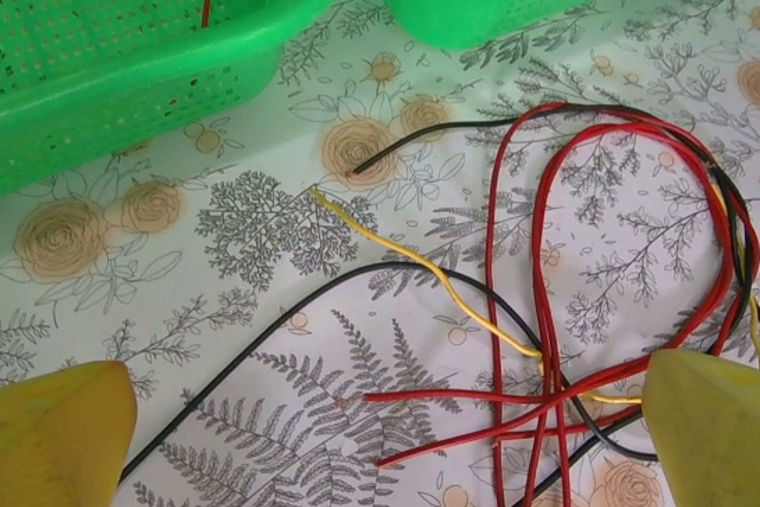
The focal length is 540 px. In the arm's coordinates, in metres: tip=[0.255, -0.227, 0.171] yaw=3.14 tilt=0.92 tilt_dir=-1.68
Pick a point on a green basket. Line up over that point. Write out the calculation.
Green basket: at (71, 52)
Going straight down, the gripper lands at: (338, 423)
Gap right in the picture ~ -0.145 m
Gap up in the picture ~ 0.179 m
Picture right, in the arm's axes = (cos(yaw), sin(yaw)) = (cos(3.14), sin(3.14)) = (-1.000, 0.002)
Picture up, in the arm's axes = (-sin(yaw), cos(yaw)) = (-0.002, -1.000)
Move = gap right * picture right + gap up * picture up = -0.145 * (-1.000, 0.002) + 0.179 * (-0.002, -1.000) = (0.145, -0.179) m
Goal = tip + move = (0.255, -0.227) + (0.145, -0.179) = (0.400, -0.406) m
Distance to move = sqrt(0.145**2 + (-0.179)**2) = 0.230 m
Lined up before moving (within 0.02 m)? 0.230 >= 0.02, so no
